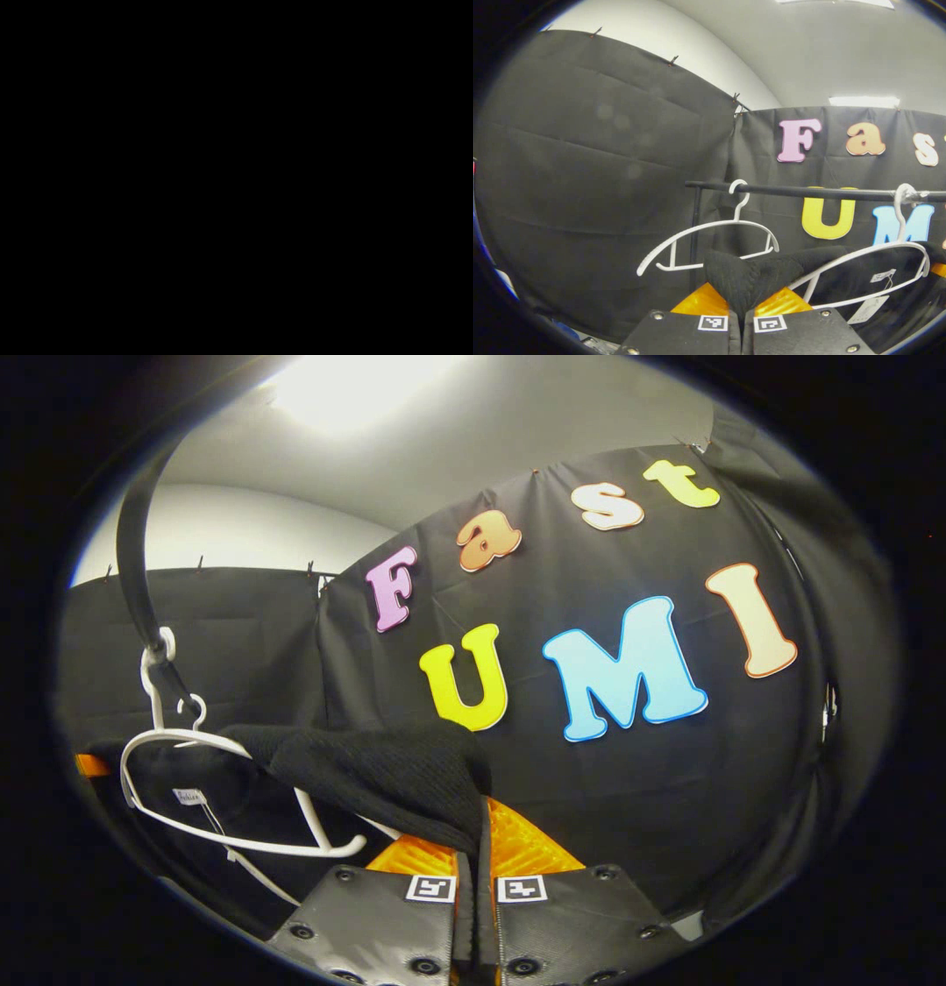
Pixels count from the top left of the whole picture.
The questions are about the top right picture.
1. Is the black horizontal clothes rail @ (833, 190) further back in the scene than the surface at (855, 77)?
no
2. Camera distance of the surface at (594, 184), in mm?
about 674 millimeters
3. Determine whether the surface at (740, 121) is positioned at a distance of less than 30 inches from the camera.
no
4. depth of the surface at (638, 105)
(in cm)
about 83.4 centimeters
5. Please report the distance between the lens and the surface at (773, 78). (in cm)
about 226.1 centimeters
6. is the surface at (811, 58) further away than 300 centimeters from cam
no
